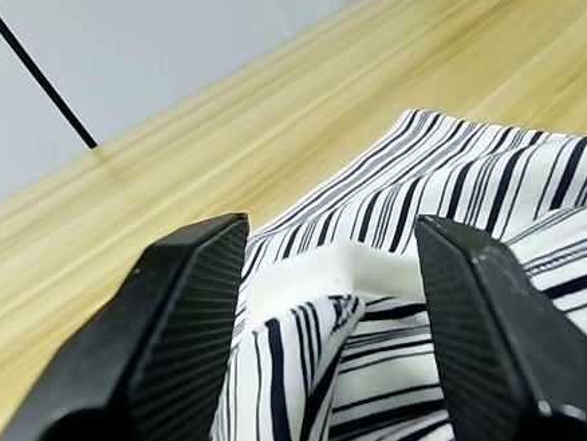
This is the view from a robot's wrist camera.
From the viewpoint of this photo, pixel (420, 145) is 10 in away.
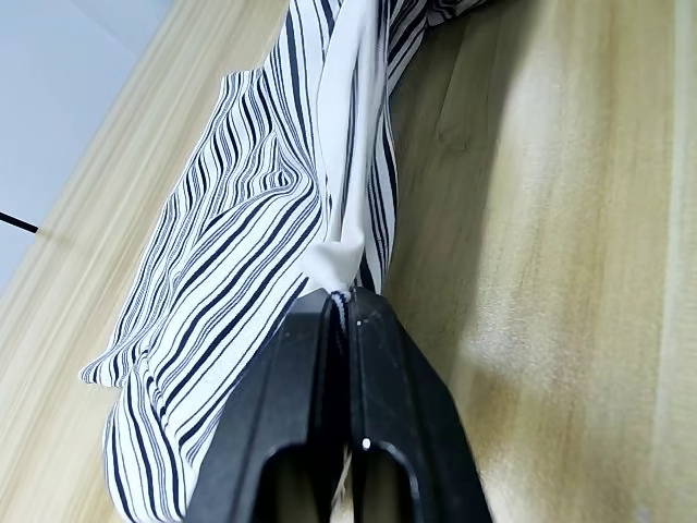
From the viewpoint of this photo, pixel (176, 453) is 6 in away.
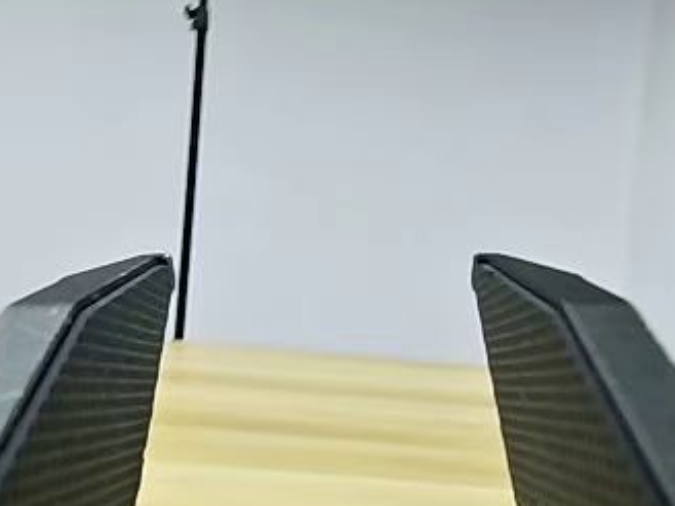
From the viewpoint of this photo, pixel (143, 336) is 4 in away.
